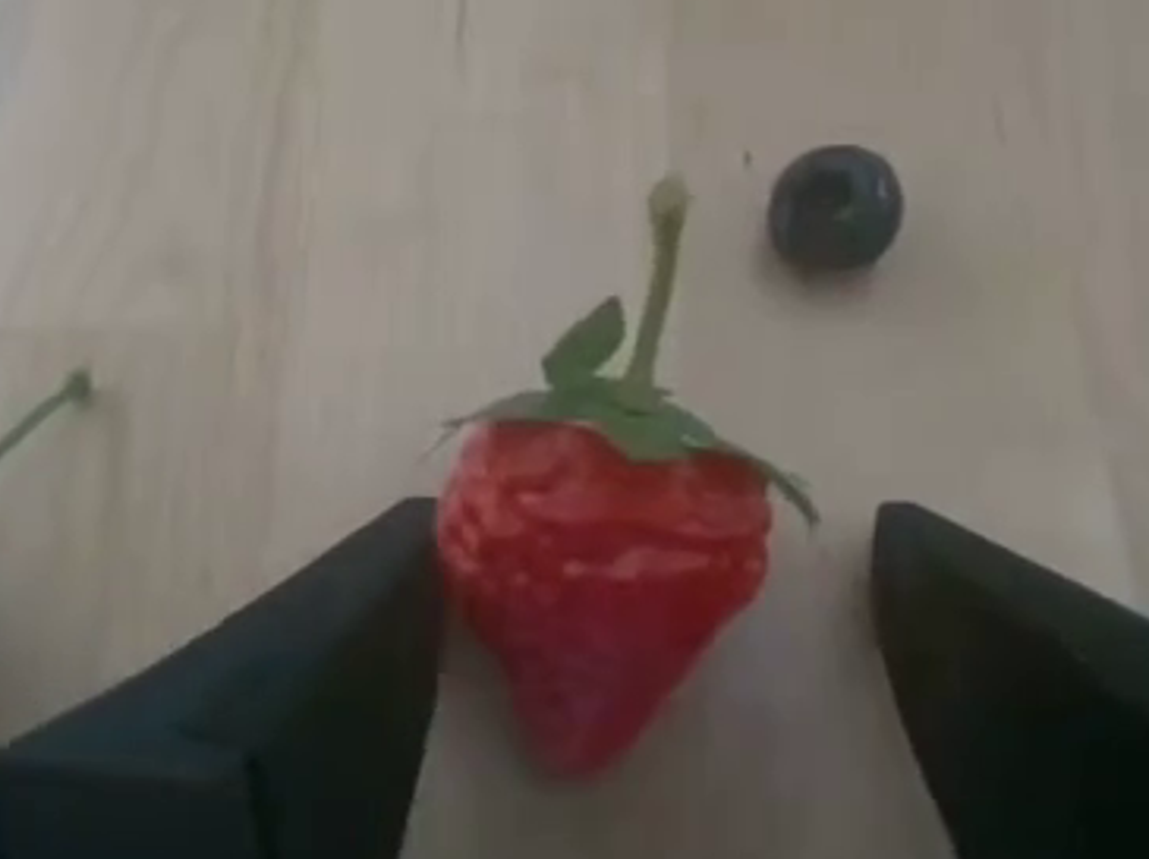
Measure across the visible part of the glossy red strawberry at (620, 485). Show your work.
True span ≈ 2.7 cm
Endpoints: (516, 395), (750, 596)
Span in pixels = √((750 - 516)² + (596 - 395)²) = 308 px
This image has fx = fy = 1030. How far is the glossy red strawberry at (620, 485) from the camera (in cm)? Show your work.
Depth = focal length × true span / span in pixels = 1030 × 2.7 / 308 = 9.0 cm
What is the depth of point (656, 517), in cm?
8.2
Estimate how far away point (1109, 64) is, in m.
0.13
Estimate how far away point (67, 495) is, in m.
0.11
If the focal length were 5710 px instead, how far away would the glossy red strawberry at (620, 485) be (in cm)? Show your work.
Depth = focal length × true span / span in pixels = 5710 × 2.7 / 308 = 50.1 cm
